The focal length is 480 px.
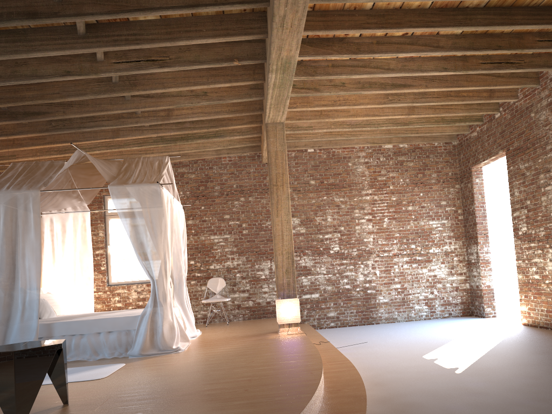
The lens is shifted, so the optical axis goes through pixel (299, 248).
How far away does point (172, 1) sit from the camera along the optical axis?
4.32 m

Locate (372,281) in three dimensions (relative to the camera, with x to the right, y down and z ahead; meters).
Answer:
(1.50, 0.69, 9.77)

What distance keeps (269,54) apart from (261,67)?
1266 millimetres

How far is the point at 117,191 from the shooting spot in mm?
5924

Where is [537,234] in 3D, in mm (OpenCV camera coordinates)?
(3730, -210, 7452)

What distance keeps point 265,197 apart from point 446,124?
147 inches

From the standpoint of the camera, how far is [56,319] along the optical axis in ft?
19.8

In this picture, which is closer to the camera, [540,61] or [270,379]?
[270,379]

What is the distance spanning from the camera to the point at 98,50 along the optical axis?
15.9 ft

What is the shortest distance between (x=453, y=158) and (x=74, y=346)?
802cm

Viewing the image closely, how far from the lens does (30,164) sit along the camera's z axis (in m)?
6.63

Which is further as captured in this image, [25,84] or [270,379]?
[25,84]

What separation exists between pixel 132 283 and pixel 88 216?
215cm

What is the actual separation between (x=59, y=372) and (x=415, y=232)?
7.70 metres

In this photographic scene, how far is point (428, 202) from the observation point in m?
9.99

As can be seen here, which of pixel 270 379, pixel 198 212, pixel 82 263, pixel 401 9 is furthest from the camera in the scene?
pixel 198 212

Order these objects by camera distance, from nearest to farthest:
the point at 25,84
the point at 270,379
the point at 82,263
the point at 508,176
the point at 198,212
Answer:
the point at 270,379, the point at 25,84, the point at 82,263, the point at 508,176, the point at 198,212

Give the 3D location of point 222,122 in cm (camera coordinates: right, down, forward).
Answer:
(-128, -207, 783)

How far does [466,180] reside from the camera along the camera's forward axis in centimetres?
977

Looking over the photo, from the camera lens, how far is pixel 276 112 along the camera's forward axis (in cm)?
668

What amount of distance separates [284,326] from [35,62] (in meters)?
4.53

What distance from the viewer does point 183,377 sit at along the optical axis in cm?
424

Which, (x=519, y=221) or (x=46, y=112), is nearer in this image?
(x=46, y=112)
